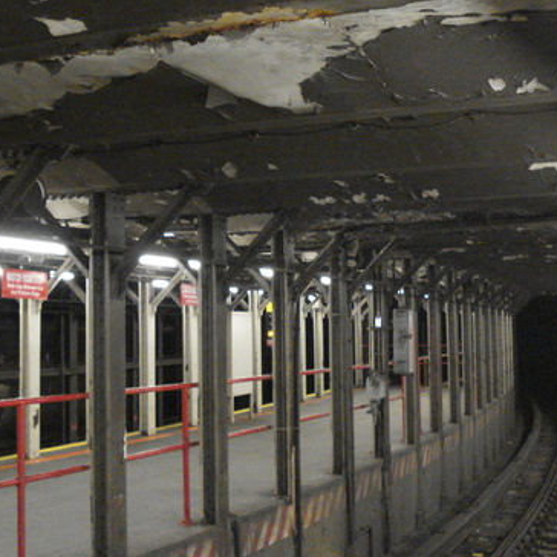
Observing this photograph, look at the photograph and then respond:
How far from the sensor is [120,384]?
5.98 m

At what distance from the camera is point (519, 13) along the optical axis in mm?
3263

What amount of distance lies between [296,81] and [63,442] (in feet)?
31.8

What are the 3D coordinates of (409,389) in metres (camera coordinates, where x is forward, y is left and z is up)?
(12.47, -1.99, -1.68)

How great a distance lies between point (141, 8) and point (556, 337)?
124ft

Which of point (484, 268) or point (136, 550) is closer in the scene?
point (136, 550)

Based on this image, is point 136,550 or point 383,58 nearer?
point 383,58

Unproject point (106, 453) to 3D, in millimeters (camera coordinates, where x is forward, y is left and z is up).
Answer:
(5810, 1217, -1236)

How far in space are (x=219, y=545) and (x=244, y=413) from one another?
947 cm

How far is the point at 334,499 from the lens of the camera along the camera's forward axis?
9131 millimetres

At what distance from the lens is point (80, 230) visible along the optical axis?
7.05 m

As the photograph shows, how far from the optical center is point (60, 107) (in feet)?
14.4

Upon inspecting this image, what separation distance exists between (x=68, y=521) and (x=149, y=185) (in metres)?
3.02

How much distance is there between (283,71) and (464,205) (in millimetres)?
4582

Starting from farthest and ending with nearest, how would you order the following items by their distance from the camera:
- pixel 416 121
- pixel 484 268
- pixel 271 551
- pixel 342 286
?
pixel 484 268 > pixel 342 286 > pixel 271 551 > pixel 416 121

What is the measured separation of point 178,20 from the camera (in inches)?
119

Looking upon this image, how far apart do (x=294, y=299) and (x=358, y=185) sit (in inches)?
77.3

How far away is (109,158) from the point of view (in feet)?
19.1

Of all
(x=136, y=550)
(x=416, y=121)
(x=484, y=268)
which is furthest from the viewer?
(x=484, y=268)

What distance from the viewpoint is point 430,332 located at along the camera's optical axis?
14513 mm

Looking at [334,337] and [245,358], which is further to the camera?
[245,358]

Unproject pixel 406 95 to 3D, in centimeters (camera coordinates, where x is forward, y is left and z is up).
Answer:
(416, -66, 94)

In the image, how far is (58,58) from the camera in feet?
12.3
